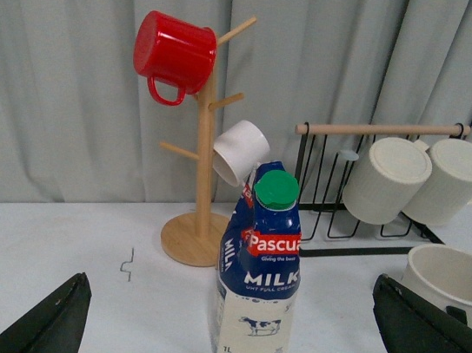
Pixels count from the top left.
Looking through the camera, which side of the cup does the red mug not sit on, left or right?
right
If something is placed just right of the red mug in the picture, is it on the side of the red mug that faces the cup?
yes
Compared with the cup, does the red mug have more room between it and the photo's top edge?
no
